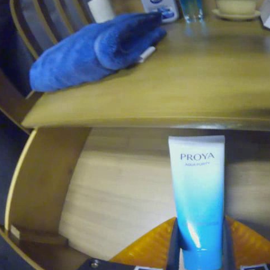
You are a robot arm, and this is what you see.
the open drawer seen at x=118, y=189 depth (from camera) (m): 0.257
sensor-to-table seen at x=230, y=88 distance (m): 0.131
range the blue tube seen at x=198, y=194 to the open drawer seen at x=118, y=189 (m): 0.170
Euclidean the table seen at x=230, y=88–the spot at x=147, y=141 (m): 0.174
